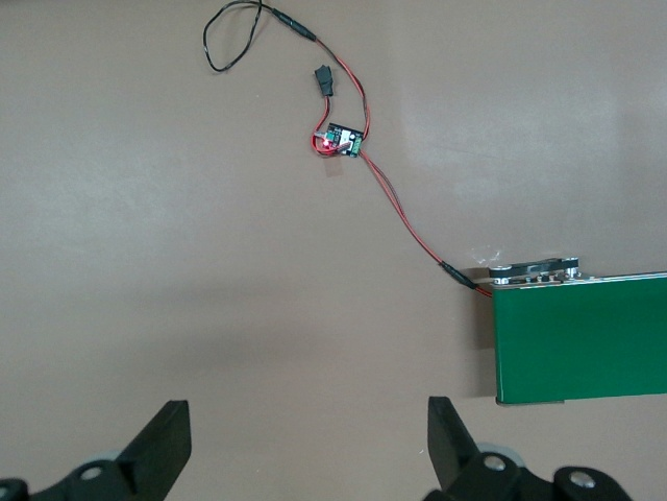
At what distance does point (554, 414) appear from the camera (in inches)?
23.05

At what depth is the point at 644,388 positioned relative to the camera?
0.499m

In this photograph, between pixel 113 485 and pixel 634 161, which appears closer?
pixel 113 485

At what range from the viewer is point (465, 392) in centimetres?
58.7

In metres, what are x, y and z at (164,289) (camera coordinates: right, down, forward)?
(-0.254, 0.051, 0.592)

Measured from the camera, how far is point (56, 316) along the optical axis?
0.604 meters

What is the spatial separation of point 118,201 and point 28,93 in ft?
0.643

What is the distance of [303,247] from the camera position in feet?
1.892

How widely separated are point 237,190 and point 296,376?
283mm

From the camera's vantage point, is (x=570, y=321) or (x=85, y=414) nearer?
(x=570, y=321)

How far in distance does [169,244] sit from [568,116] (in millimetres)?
584

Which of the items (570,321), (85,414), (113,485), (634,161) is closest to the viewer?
(113,485)

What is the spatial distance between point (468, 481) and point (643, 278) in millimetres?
521

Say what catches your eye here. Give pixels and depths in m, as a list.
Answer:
- board (342, 139): 0.549 m

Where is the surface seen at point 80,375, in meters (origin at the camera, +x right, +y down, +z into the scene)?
(-0.392, 0.184, 0.612)

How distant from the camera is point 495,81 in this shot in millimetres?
541

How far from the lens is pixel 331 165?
1.847 feet

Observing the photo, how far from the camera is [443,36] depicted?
0.538 metres
